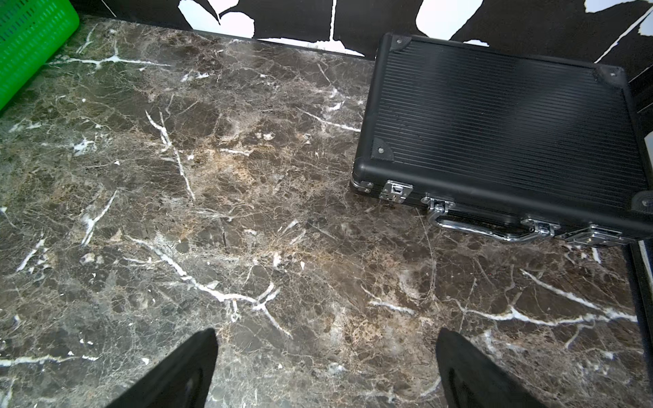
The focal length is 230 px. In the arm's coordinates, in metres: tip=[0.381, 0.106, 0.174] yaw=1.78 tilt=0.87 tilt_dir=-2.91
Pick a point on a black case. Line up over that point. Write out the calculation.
Black case: pixel (494, 123)
Spot straight below the gripper: (328, 325)
Offset right in the picture ≈ 0.186 m
Offset up in the picture ≈ 0.193 m
Picture right, in the arm's axes = (cos(yaw), sin(yaw)) = (cos(1.78), sin(1.78)) = (-0.208, 0.978)
Picture up, in the arm's axes = (-sin(yaw), cos(yaw)) = (-0.978, -0.208)
Move = offset right × picture right + offset up × picture up = 0.186 × (-0.208, 0.978) + 0.193 × (-0.978, -0.208) = (-0.227, 0.142) m
Goal = tip + move = (0.381, 0.106) + (-0.227, 0.142) = (0.154, 0.248) m
Distance to move = √((-0.227)² + 0.142²) = 0.268 m
Lined up already (within 0.02 m)? 0.268 ≥ 0.02, so no
